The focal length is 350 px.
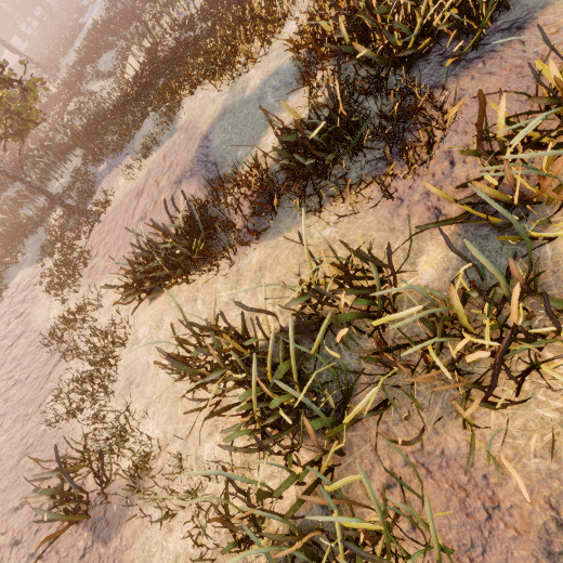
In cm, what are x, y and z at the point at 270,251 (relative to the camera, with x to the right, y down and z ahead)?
(-21, -49, 602)

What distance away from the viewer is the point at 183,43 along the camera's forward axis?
54.9ft

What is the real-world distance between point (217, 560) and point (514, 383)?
3818 mm

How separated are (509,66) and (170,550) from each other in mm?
7662

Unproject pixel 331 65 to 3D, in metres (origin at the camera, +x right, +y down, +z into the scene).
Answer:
(0.97, -4.24, 7.23)

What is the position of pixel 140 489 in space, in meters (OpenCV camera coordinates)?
(-2.18, 3.21, 5.02)

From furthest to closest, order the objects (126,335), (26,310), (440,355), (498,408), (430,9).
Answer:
(26,310), (126,335), (430,9), (440,355), (498,408)

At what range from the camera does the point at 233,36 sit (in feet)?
35.7

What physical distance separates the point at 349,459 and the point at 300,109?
21.2 feet

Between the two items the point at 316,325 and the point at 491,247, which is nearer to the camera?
the point at 491,247

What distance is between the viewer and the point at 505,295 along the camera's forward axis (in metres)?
3.31

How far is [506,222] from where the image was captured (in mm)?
3952

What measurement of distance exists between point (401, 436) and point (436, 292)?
1.54 m

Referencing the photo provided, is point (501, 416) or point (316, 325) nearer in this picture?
point (501, 416)

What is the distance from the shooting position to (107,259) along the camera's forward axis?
10.1m

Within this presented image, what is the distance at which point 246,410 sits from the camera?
4388mm

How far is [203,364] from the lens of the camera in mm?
5455

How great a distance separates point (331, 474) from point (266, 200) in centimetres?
441

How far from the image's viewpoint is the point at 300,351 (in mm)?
4649

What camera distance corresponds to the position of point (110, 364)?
23.5 feet

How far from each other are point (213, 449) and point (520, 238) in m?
4.57

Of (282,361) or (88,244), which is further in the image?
(88,244)

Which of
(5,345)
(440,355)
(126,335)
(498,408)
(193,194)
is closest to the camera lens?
(498,408)
